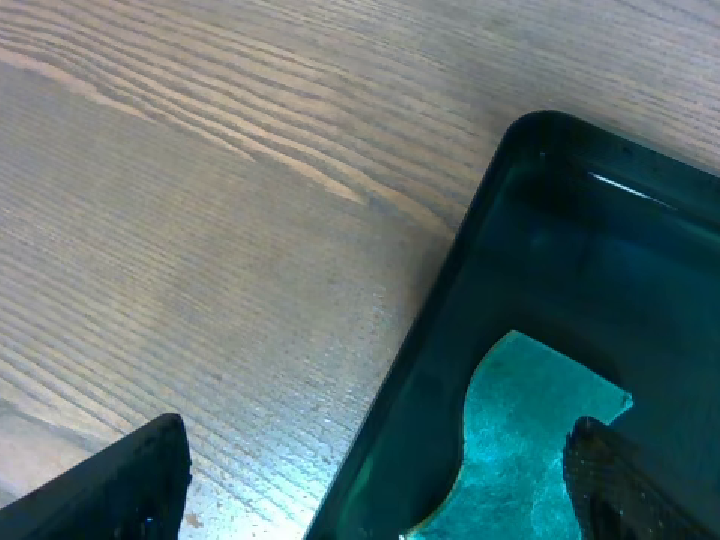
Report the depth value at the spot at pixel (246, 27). The depth is 13.4 inches.
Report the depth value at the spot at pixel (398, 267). The depth is 11.2 inches.
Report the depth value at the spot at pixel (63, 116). The depth is 13.3 inches.
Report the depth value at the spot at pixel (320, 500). The depth is 10.2 inches.
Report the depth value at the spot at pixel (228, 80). The depth is 13.0 inches.
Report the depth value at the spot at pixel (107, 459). The depth is 2.9 inches.
